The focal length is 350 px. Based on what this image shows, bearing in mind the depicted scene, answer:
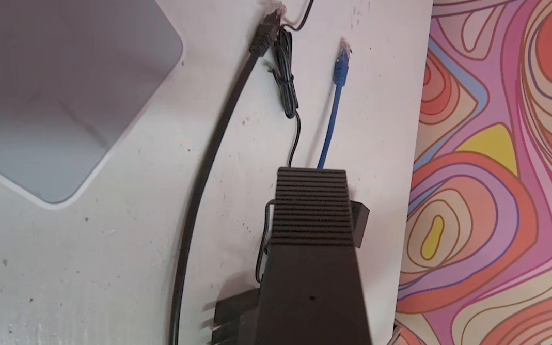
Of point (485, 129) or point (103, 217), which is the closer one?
point (103, 217)

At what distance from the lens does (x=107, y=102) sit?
0.552 feet

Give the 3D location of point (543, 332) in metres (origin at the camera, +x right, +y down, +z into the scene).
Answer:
(0.496, 0.276, 0.582)

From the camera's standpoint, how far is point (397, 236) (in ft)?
2.10

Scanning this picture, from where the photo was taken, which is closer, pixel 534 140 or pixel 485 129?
pixel 534 140

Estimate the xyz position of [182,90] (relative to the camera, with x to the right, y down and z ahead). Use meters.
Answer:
(-0.057, -0.047, 0.225)

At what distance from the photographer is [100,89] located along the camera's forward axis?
0.17 meters

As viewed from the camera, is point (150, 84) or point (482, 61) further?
point (482, 61)

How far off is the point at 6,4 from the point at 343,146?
0.33 metres

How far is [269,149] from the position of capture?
0.30 m

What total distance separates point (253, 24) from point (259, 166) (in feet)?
0.34

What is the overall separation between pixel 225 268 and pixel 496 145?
0.59 metres

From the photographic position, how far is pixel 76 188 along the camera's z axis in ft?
0.53

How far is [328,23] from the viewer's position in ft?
1.15

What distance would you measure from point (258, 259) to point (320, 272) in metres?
0.23

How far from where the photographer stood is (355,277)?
0.08 m

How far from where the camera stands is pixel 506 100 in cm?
61.0

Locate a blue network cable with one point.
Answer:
(340,71)
